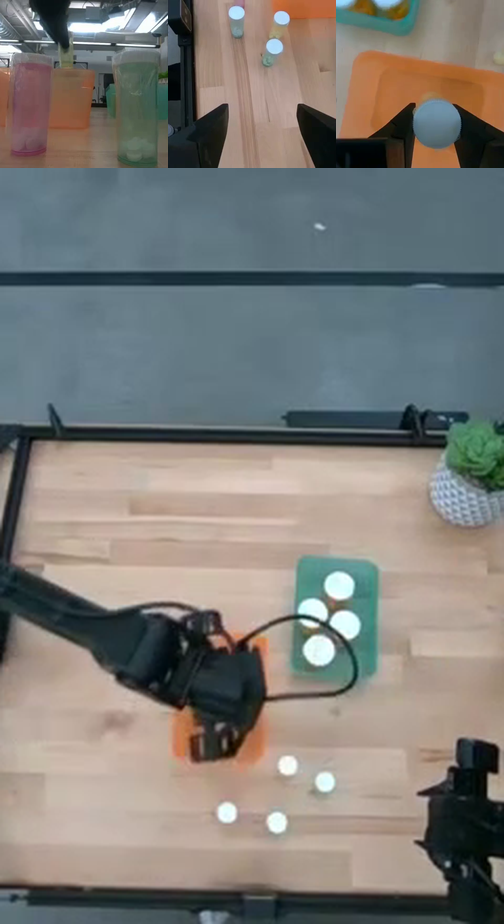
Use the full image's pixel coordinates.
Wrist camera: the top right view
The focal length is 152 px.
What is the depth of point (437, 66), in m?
0.229
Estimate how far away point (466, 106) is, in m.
0.230
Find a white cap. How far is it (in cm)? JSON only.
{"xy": [437, 123], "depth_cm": 7.7}
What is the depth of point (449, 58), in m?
0.234
